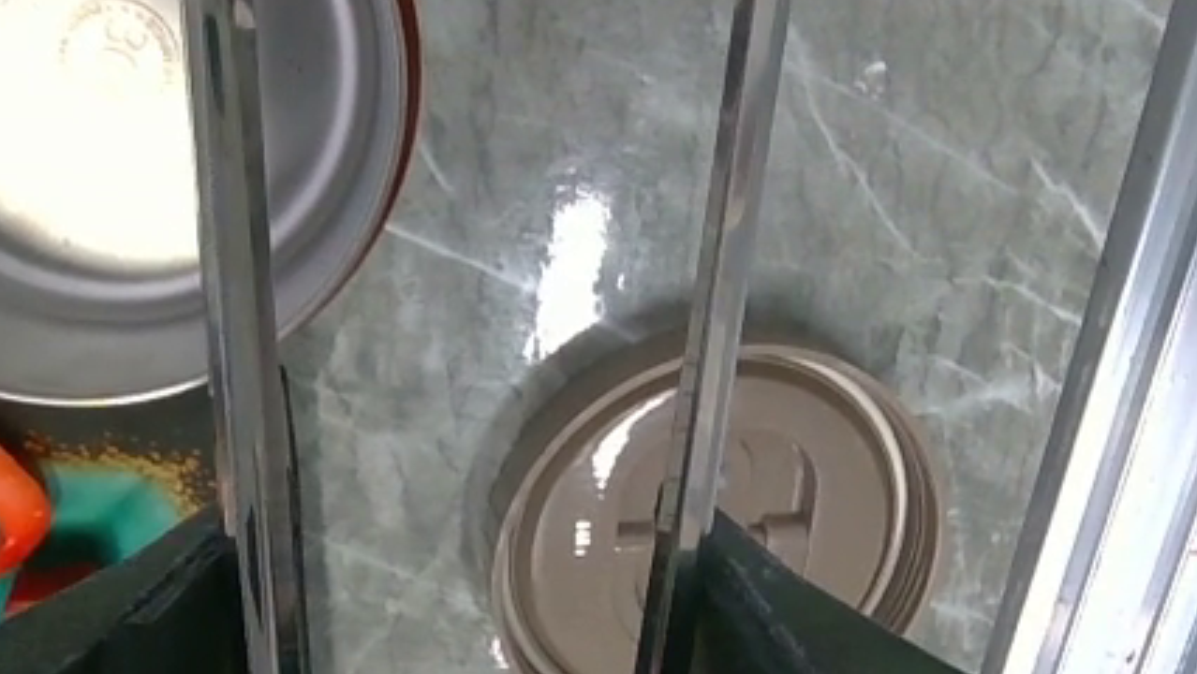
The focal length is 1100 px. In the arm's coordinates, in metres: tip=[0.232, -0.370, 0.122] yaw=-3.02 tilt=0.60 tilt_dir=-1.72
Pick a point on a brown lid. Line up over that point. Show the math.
Brown lid: at (824, 476)
Going straight down, the gripper lands at: (411, 307)
Offset right in the picture: about 0.102 m
Offset up in the picture: about -0.047 m
Picture right, in the arm's axes = (cos(yaw), sin(yaw)) = (cos(-3.02), sin(-3.02)) = (-0.993, -0.121)
Picture up, in the arm's axes = (-sin(yaw), cos(yaw)) = (0.121, -0.993)
Move = offset right * picture right + offset up * picture up = 0.102 * (-0.993, -0.121) + (-0.047) * (0.121, -0.993) = (-0.107, 0.034) m
Target = tip + move = (0.232, -0.370) + (-0.107, 0.034) = (0.125, -0.336) m
Distance to move = sqrt((-0.107)^2 + 0.034^2) = 0.112 m
Already lined up (within 0.02 m)? 0.112 >= 0.02, so no
